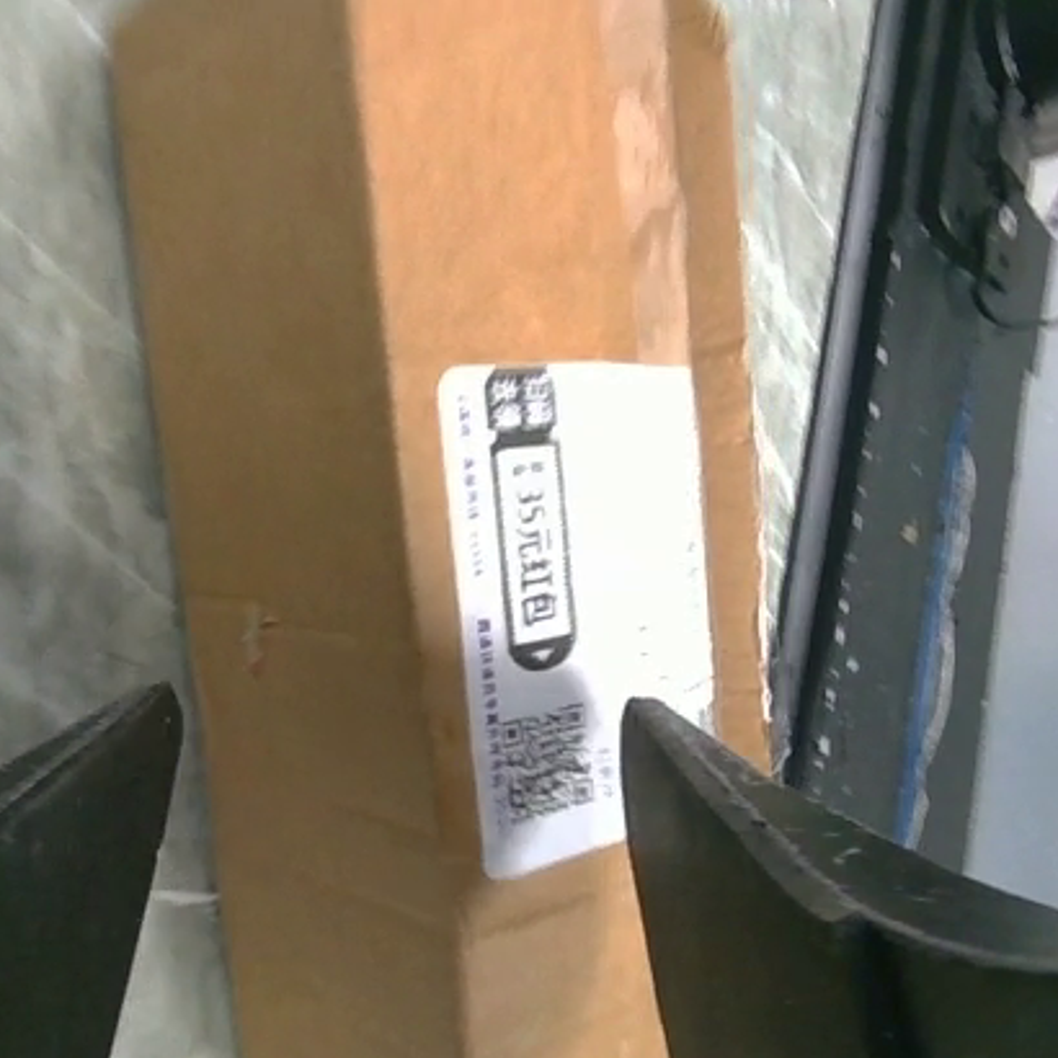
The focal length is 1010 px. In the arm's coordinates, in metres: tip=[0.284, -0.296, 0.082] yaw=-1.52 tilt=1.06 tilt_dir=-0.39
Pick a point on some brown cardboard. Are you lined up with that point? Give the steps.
Brown cardboard: at (401, 176)
Going straight down, the gripper lands at: (395, 717)
Gap right in the picture ≈ -0.010 m
Gap up in the picture ≈ 0.074 m
Picture right, in the arm's axes = (cos(yaw), sin(yaw)) = (cos(-1.52), sin(-1.52)) = (0.051, -0.999)
Picture up, in the arm's axes = (-sin(yaw), cos(yaw)) = (0.999, 0.051)
Move = gap right × picture right + gap up × picture up = -0.010 × (0.051, -0.999) + 0.074 × (0.999, 0.051) = (0.073, 0.014) m
Target = tip + move = (0.284, -0.296) + (0.073, 0.014) = (0.357, -0.282) m
Length of the move = √(0.073² + 0.014²) = 0.074 m
Lined up (within 0.02 m)? 0.074 ≥ 0.02, so no
